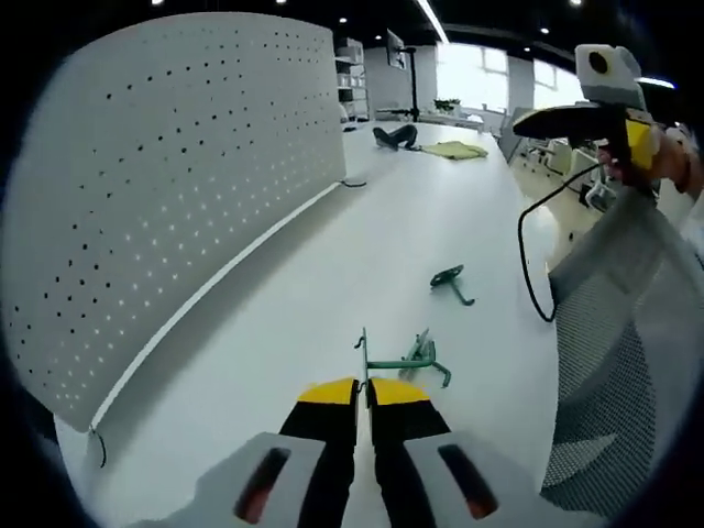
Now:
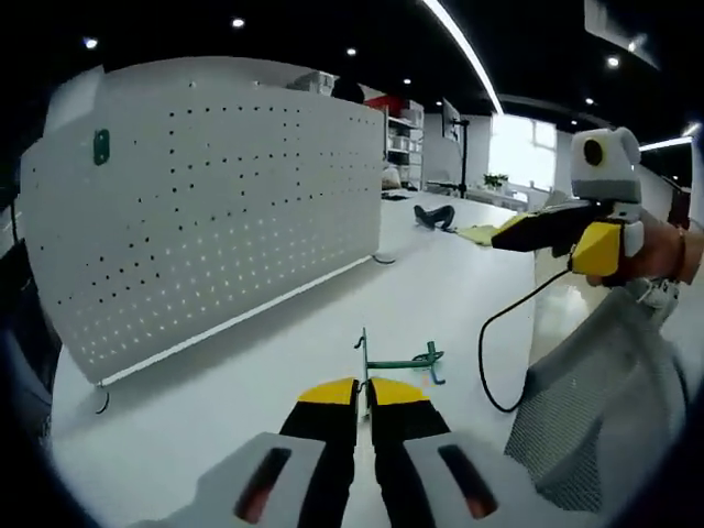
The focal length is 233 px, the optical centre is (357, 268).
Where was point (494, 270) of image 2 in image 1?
[474, 181]
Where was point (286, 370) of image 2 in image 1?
[278, 333]
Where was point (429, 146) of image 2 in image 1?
[373, 78]
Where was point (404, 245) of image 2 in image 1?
[369, 169]
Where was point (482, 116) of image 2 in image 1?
[426, 45]
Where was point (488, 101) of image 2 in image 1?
[433, 31]
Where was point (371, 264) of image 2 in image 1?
[341, 190]
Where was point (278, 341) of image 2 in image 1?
[258, 299]
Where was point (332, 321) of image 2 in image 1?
[316, 259]
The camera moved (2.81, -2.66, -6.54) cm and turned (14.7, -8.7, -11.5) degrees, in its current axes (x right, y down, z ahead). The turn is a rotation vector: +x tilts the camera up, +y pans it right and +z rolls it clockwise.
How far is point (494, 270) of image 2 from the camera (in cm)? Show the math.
Match in image 1: (474, 181)
Lens distortion: too large to triangulate
Depth by eye: about 55.1 cm
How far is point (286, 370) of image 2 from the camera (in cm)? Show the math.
Match in image 1: (278, 333)
Lens distortion: too large to triangulate
Depth by eye: about 27.5 cm
